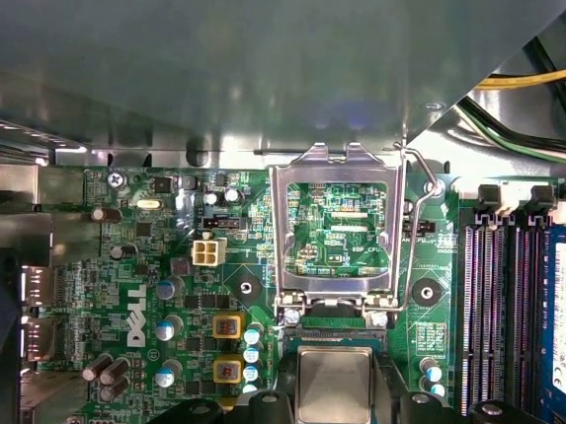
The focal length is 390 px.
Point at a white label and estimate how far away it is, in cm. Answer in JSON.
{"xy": [563, 248], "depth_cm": 14.2}
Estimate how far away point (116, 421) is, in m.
0.16
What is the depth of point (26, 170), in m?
0.14
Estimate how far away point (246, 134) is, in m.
0.13
